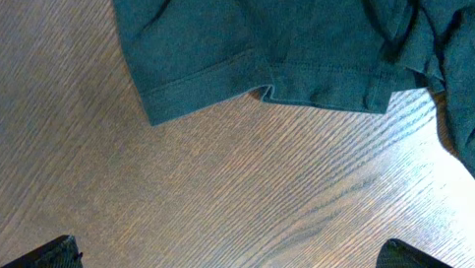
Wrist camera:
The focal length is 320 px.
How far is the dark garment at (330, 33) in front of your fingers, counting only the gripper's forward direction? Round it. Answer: 13 centimeters forward.
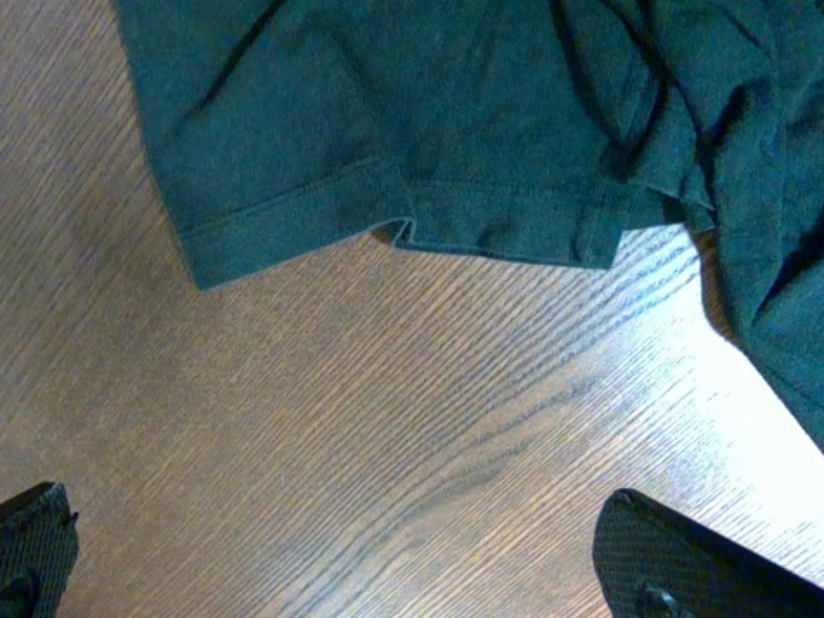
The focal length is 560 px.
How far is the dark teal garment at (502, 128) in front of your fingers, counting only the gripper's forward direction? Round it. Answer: 13 centimeters forward.
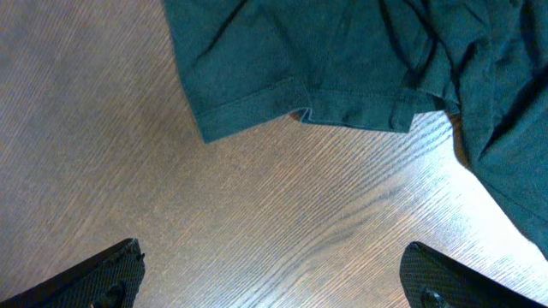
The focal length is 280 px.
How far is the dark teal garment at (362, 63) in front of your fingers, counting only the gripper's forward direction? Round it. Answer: 13 centimeters forward.
